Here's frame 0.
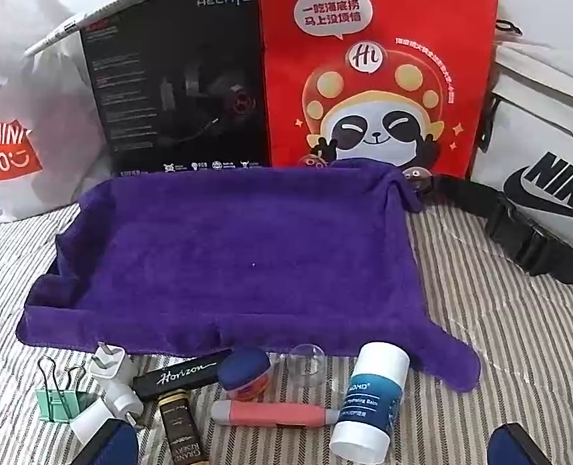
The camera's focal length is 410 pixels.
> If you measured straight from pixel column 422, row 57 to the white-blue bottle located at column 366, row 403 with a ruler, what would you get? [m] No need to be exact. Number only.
0.33
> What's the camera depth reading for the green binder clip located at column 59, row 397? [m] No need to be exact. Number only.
0.26
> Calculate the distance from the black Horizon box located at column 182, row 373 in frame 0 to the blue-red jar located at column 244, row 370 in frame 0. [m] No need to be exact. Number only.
0.06
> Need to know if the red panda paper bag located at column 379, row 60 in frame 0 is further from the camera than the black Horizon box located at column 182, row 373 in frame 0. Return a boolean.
True
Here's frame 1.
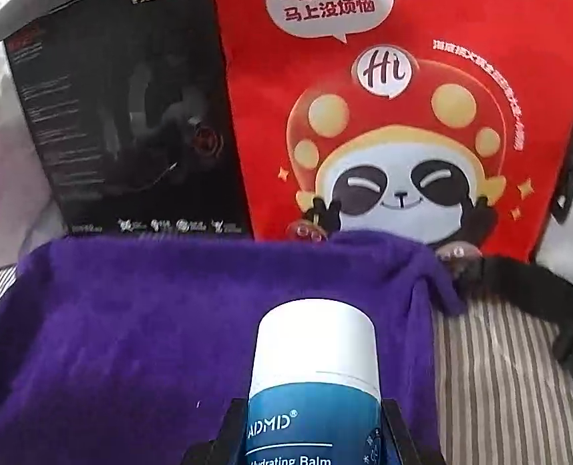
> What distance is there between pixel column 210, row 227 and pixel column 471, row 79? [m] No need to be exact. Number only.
0.24
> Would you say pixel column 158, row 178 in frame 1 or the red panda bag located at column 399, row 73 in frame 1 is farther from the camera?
pixel column 158, row 178 in frame 1
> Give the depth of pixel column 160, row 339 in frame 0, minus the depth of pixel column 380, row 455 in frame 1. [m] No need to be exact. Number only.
0.20
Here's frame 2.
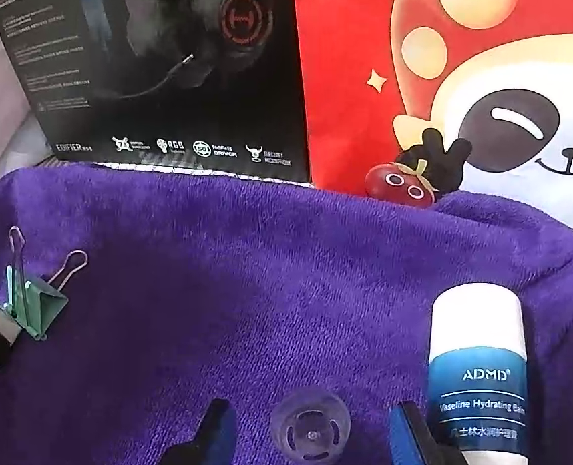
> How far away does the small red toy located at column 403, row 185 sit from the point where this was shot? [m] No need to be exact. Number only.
0.18
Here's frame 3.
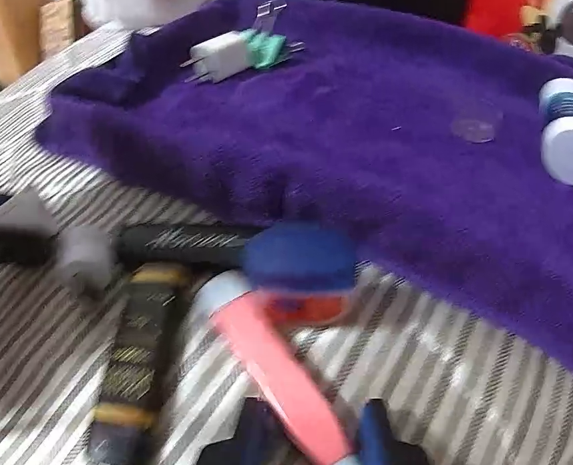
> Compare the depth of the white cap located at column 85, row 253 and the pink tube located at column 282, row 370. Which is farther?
white cap
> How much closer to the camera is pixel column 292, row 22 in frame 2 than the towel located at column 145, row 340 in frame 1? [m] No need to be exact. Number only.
0.11
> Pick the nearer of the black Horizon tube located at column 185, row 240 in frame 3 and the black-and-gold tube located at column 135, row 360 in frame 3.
black-and-gold tube
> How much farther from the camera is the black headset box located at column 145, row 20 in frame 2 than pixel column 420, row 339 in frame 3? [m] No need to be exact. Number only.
0.05
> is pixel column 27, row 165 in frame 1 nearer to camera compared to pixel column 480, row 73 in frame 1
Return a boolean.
False
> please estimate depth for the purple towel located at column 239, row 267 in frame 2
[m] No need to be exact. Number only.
0.19
